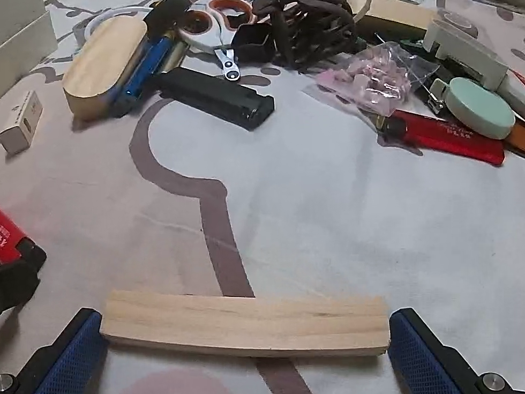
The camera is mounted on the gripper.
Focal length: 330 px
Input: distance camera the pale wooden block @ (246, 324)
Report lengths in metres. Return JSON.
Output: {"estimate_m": 0.099}
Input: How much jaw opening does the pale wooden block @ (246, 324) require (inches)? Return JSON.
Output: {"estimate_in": 0.8}
